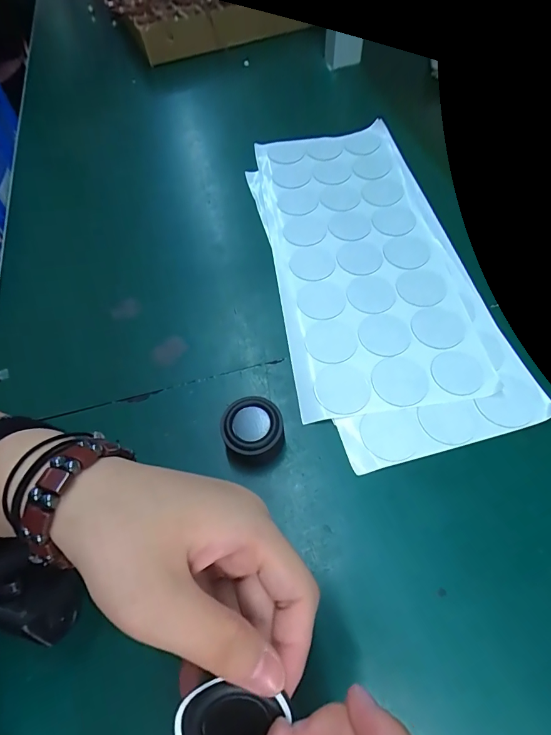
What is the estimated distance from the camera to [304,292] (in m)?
0.326

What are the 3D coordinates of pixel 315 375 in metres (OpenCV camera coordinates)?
(0.029, 0.006, 0.289)

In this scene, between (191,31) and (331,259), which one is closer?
(331,259)

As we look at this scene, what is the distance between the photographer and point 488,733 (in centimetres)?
19.0

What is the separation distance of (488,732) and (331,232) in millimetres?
338

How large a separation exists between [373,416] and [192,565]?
0.539ft

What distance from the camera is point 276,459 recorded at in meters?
0.265

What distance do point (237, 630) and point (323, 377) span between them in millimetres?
181

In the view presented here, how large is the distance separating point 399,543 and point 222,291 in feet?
0.776

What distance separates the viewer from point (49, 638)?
18.1 centimetres

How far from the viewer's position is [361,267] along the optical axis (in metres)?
0.335

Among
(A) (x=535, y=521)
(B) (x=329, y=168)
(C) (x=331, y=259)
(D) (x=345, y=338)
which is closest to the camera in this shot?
(A) (x=535, y=521)

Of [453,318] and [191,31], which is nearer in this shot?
[453,318]

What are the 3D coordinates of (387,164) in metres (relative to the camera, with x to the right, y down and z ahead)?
(0.110, -0.198, 0.390)

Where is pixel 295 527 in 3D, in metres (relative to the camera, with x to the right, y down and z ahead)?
(0.012, 0.097, 0.242)

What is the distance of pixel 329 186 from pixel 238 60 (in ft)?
0.786

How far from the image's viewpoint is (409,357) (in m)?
0.292

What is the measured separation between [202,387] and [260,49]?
0.448 meters

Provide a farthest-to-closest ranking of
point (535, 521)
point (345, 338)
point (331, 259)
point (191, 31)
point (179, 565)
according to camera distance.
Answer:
point (191, 31), point (331, 259), point (345, 338), point (535, 521), point (179, 565)

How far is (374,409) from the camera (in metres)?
0.274

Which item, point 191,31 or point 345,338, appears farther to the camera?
point 191,31

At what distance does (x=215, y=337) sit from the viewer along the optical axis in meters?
0.321

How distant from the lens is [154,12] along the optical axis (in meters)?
0.447
